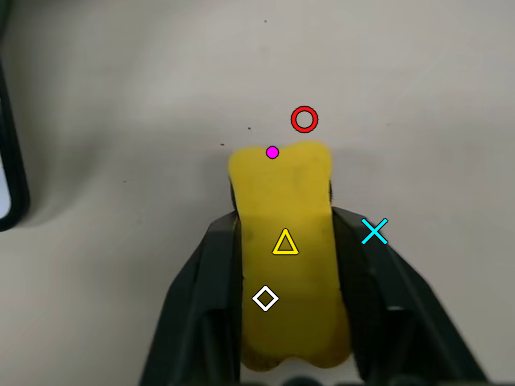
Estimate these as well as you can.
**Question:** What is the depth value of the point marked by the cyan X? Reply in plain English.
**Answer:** 7.7 cm, roughly.

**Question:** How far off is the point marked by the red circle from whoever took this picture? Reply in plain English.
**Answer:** The camera is 13.9 cm from the point marked by the red circle.

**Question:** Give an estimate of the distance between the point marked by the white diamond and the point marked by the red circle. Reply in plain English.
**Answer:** Approximately 8.4 cm.

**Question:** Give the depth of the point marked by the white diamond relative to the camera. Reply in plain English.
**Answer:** I'd say 8.4 cm.

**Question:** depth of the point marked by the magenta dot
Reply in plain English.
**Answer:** Roughly 10.0 cm from the viewpoint.

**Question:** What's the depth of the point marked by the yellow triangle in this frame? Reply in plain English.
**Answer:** I'd say 9.0 cm.

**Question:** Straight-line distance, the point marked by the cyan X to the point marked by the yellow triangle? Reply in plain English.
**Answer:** 2.5 cm

